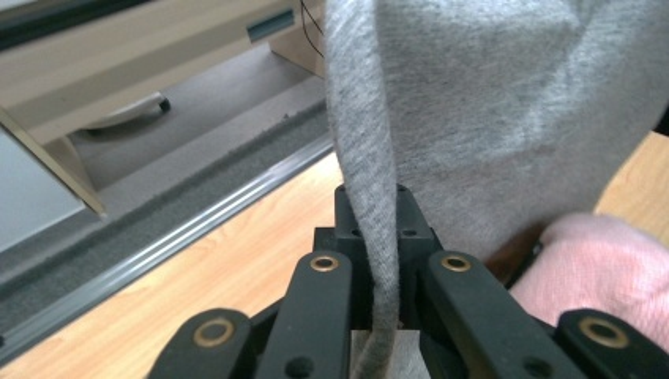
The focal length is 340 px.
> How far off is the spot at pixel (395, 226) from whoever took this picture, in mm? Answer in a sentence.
The depth of the spot at pixel (395, 226) is 82mm.
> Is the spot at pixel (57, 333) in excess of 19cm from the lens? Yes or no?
Yes
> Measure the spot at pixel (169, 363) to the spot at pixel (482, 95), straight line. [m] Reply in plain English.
Straight-line distance, the spot at pixel (169, 363) to the spot at pixel (482, 95): 0.126m.
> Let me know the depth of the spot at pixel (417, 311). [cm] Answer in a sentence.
The spot at pixel (417, 311) lies at roughly 8.1cm from the camera.
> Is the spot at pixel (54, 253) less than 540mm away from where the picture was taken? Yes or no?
No
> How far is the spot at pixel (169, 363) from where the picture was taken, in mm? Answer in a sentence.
The depth of the spot at pixel (169, 363) is 50mm.
